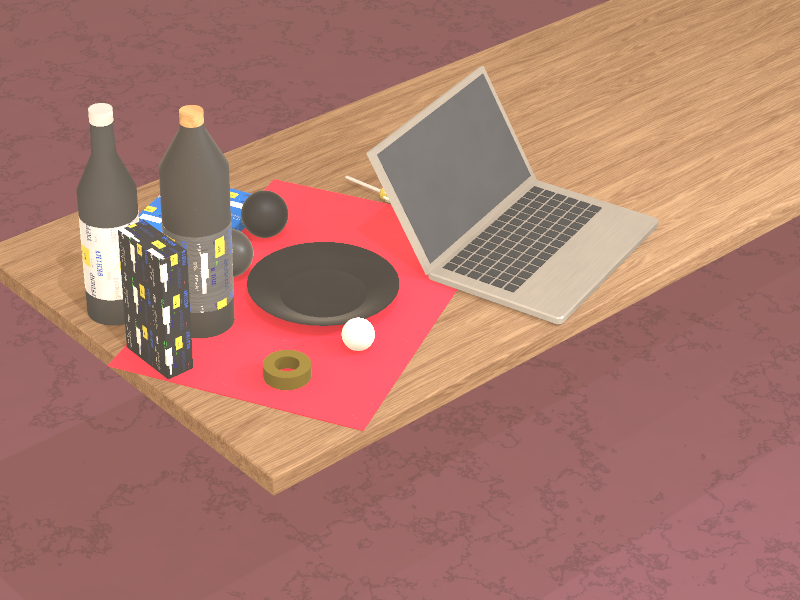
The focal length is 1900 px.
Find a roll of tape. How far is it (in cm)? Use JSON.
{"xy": [287, 362], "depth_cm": 240.7}
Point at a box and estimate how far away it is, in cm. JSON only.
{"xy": [156, 298], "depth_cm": 233.2}
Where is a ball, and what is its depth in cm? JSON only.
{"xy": [264, 214], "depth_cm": 262.7}
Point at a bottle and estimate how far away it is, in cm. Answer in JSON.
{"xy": [200, 220], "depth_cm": 236.5}
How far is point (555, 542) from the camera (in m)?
3.195
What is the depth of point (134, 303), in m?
2.382
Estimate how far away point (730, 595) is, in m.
3.095
